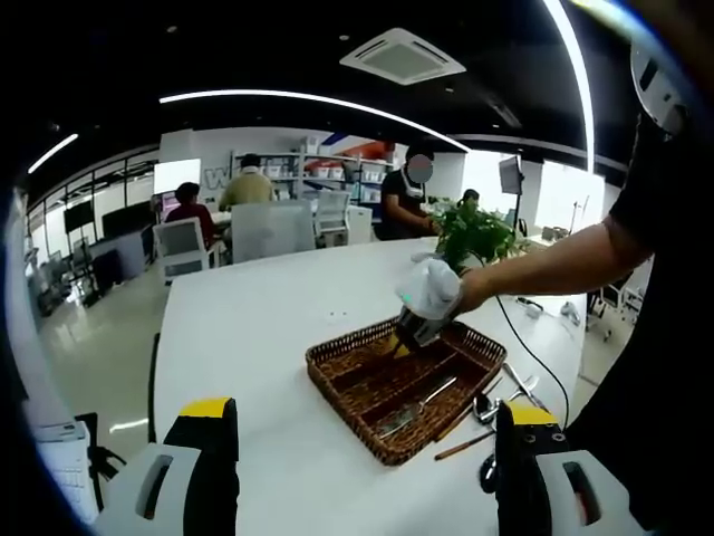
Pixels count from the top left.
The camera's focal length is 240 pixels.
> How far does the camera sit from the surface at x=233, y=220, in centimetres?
102.3 cm.
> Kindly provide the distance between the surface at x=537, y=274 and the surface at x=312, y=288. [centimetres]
62.7 cm.
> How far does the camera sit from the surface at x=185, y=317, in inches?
20.0 in.
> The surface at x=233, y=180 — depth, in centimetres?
178.8 cm.
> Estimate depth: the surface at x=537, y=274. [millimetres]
274 mm.
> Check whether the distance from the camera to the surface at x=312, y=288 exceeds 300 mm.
Yes.
